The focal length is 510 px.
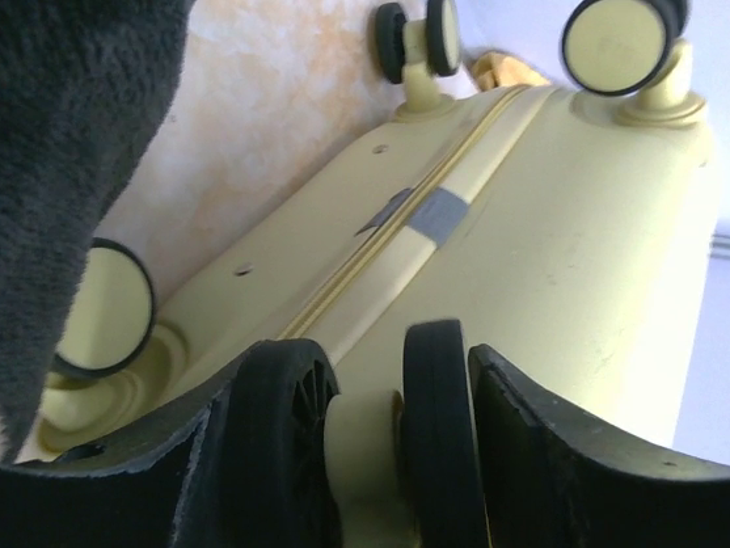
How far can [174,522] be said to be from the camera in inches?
2.78

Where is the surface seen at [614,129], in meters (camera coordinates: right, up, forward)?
(0.132, 0.076, 0.269)

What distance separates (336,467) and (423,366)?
0.088 ft

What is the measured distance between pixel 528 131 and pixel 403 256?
11.9 centimetres

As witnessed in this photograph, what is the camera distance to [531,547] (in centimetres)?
8.3

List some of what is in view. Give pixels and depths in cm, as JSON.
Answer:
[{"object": "black twin wheel", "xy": [286, 460], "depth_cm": 9.1}]

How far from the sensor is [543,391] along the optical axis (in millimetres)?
102

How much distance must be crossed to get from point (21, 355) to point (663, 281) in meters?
0.222

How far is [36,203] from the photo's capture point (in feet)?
0.251

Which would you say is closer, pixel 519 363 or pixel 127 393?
pixel 519 363

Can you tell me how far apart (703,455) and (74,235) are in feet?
3.030

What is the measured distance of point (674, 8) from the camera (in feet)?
0.828

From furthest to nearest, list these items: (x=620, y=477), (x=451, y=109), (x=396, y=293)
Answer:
(x=451, y=109)
(x=396, y=293)
(x=620, y=477)

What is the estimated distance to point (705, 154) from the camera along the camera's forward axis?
0.261 meters

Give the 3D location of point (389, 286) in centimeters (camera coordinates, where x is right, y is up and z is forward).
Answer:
(1.0, -0.5, 20.2)

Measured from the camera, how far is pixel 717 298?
0.796m

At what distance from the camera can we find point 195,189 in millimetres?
278

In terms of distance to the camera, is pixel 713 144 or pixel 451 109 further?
pixel 451 109
